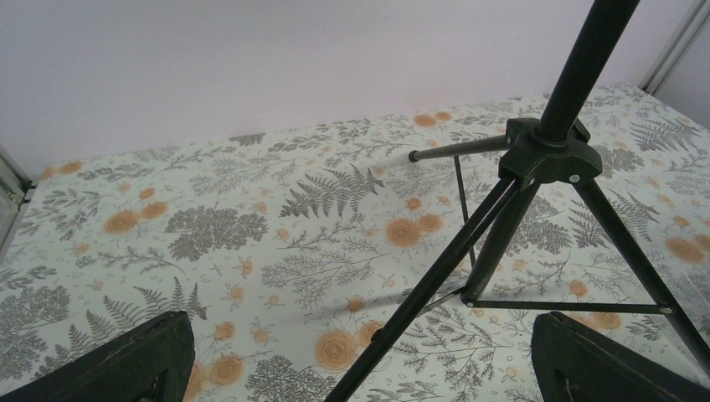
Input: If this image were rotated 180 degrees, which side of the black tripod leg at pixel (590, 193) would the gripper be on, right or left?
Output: right
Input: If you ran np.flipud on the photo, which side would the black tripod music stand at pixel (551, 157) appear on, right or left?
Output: right
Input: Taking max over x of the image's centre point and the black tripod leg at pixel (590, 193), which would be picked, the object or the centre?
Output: the object
